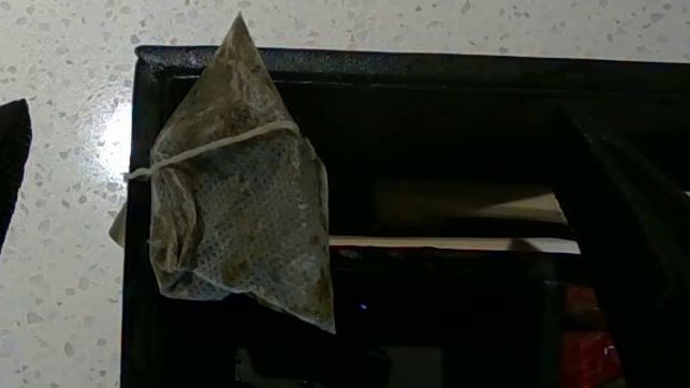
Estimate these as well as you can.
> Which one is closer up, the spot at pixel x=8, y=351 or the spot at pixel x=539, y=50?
the spot at pixel x=8, y=351
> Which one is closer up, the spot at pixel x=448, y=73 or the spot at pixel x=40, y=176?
the spot at pixel x=448, y=73
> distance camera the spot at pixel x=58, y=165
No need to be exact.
21 centimetres
